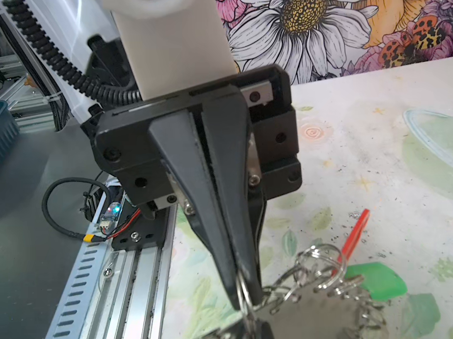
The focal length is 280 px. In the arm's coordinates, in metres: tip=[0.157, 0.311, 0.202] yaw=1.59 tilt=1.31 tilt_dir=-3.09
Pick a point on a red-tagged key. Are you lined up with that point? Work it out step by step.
Red-tagged key: pixel (354, 234)
Spot straight below the gripper: below the image
Error right in the image ≈ 0.105 m
Error up in the image ≈ 0.175 m
Image right, in the arm's axes = (cos(yaw), sin(yaw)) = (cos(1.59), sin(1.59)) = (-0.019, 1.000)
Image up, in the arm's axes = (-sin(yaw), cos(yaw)) = (-1.000, -0.019)
Move = error right * image right + error up * image up = 0.105 * (-0.019, 1.000) + 0.175 * (-1.000, -0.019) = (-0.177, 0.102) m
New position = tip + move = (0.157, 0.311) + (-0.177, 0.102) = (-0.020, 0.413) m
Distance to move = sqrt((-0.177)^2 + 0.102^2) = 0.204 m
Lined up (within 0.02 m)? 0.204 >= 0.02, so no
